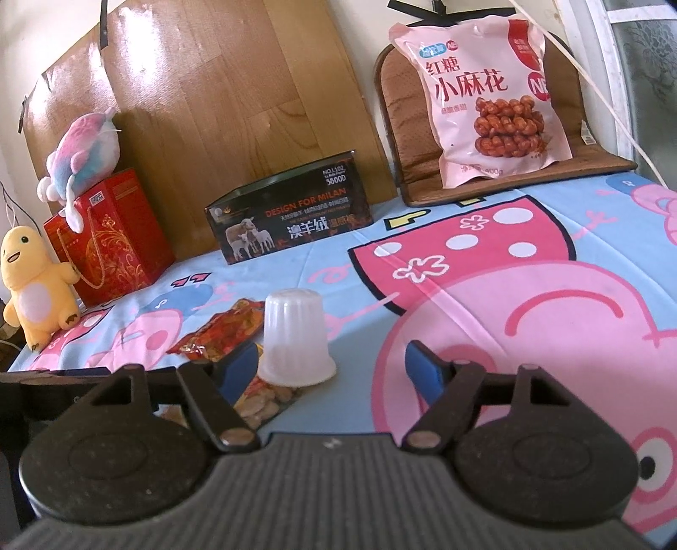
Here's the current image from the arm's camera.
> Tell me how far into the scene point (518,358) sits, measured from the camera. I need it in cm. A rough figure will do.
13 cm
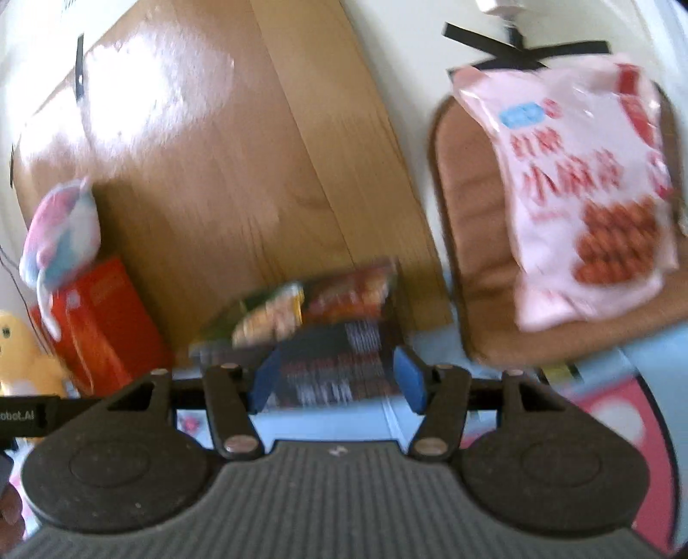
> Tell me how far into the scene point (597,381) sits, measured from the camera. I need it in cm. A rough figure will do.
16 cm
